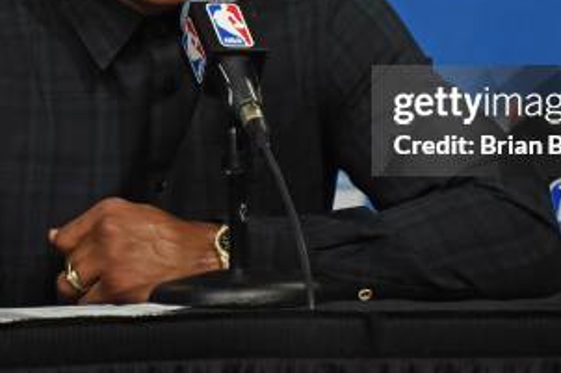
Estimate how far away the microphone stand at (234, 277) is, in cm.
648.2
